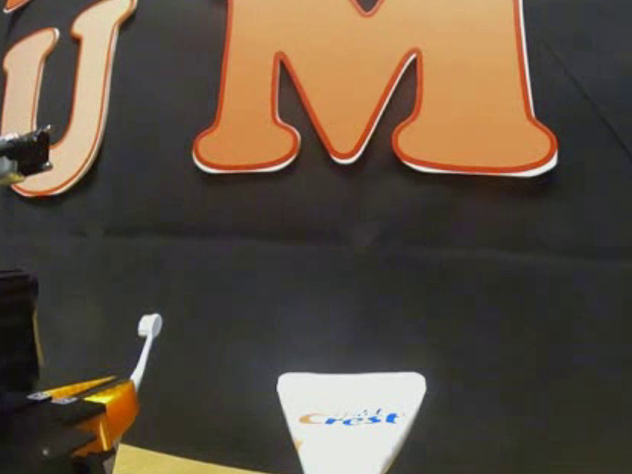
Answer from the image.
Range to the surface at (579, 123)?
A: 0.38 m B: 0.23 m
A: 0.38 m
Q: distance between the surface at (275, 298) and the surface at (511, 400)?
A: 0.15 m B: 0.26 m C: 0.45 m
B: 0.26 m
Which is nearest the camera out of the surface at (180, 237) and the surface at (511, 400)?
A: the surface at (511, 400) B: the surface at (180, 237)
A: the surface at (511, 400)
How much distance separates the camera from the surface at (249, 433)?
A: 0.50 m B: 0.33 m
A: 0.50 m
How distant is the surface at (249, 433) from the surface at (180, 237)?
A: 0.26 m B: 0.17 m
A: 0.26 m
